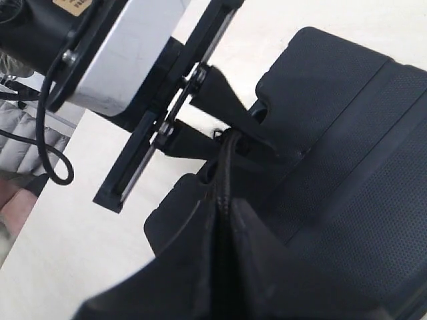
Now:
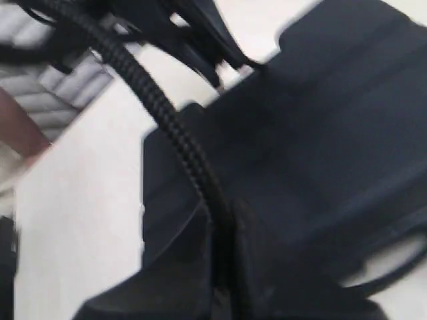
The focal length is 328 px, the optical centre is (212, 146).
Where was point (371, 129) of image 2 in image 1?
[407, 184]
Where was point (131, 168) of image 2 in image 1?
[127, 248]
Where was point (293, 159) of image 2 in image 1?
[337, 228]
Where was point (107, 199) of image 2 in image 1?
hidden
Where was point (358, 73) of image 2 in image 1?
[364, 123]
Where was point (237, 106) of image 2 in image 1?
[243, 172]
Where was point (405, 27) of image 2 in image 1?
[393, 68]
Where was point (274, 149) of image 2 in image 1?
[310, 219]
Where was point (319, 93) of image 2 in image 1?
[331, 148]
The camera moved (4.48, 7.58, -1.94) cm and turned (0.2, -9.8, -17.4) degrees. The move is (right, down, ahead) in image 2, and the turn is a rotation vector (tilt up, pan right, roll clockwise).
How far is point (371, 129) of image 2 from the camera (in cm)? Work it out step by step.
Same point in image 1: (407, 184)
Lens distortion: small
Without the rotation = (407, 184) rotated by (-0.2, 9.8, 17.4) degrees = (467, 263)
Shift in y = 263 - 129 = 134 px
Pixels from centre = 263 - 146 = 117 px
Depth = (focal length * move down - pixels from centre * move ahead) / shift = (328 * 7.58 - 117 * (-1.94)) / 134 = (2486.24 - (-226.98)) / 134 = 2713.22 / 134 = 20.2 cm
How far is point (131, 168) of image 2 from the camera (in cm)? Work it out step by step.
Same point in image 1: (127, 248)
Lens distortion: small
Without the rotation = (127, 248) rotated by (-0.2, 9.8, 17.4) degrees = (158, 225)
Shift in y = 225 - 168 = 57 px
Pixels from centre = 225 - 146 = 79 px
Depth = (focal length * move down - pixels from centre * move ahead) / shift = (328 * 7.58 - 79 * (-1.94)) / 57 = (2486.24 - (-153.26)) / 57 = 2639.5 / 57 = 46.3 cm
